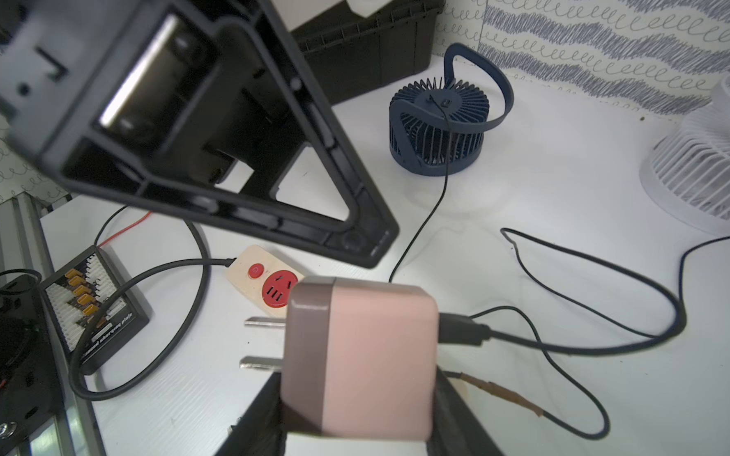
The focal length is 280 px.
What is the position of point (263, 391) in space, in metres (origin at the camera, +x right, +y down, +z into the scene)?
(-0.027, 0.041, 0.073)

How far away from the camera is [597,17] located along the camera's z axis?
1.346 ft

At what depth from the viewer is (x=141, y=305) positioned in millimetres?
307

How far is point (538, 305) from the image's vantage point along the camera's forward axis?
276 millimetres

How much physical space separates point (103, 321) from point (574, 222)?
53.1 cm

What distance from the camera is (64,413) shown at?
0.251 metres

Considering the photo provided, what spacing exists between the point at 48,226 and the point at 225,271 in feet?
1.045

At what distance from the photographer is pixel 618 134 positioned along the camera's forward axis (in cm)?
40.2

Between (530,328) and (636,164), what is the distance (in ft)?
0.897

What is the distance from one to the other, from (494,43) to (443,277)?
0.443m

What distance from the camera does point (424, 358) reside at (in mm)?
76

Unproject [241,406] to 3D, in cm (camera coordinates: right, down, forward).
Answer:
(-11.2, 14.9, 24.4)

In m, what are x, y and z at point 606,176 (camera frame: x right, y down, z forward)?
(0.306, -0.061, 0.363)

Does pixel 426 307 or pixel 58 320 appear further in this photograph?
pixel 58 320

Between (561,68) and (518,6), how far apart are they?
0.389 ft

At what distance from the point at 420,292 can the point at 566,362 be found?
9.67 inches

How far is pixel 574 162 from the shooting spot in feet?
1.254

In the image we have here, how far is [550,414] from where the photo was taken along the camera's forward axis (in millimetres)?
228

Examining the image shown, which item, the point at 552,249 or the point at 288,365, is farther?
the point at 552,249

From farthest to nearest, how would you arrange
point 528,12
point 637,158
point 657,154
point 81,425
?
point 528,12
point 637,158
point 657,154
point 81,425

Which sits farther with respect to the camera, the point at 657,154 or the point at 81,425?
the point at 657,154

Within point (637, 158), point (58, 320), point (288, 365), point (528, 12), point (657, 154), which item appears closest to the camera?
point (288, 365)

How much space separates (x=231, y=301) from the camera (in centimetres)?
30.2
